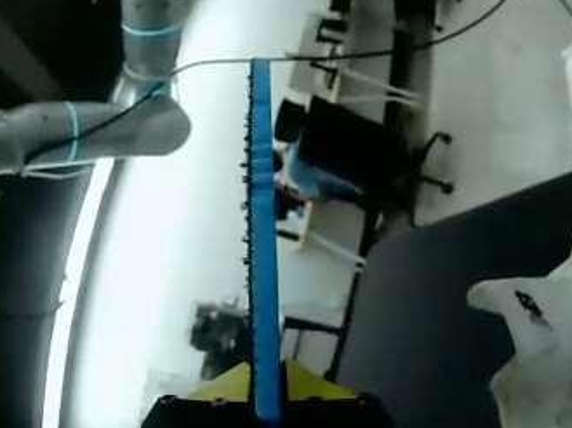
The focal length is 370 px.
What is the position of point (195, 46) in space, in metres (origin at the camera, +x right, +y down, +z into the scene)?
(-0.918, -1.740, 3.435)

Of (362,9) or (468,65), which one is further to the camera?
(362,9)

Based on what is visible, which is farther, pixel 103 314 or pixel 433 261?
pixel 103 314

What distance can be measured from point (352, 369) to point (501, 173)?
1.319m

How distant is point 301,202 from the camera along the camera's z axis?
9.863 ft

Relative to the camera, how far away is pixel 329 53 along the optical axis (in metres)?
3.351

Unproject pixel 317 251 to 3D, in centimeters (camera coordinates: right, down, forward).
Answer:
(27.5, 32.7, 320.3)

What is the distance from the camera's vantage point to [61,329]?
253.3 cm

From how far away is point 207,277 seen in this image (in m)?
3.095

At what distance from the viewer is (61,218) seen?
299.3cm

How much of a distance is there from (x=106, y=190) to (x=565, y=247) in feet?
11.484

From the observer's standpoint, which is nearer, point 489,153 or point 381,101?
point 489,153

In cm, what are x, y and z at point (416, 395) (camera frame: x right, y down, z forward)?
(18.8, 25.7, 45.4)

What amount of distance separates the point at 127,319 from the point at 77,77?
234.2 cm

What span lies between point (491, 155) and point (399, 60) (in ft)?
7.550

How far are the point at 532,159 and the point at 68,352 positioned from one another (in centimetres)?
389.2

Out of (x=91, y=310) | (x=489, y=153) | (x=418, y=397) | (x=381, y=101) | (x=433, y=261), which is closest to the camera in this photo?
(x=418, y=397)

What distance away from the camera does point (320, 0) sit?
11.801ft

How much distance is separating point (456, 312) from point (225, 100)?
3265 mm

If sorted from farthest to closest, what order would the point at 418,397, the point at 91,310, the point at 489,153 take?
1. the point at 91,310
2. the point at 489,153
3. the point at 418,397

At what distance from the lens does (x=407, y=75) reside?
3.365 meters

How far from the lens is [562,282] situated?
0.155 meters

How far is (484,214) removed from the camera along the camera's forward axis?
0.429 m
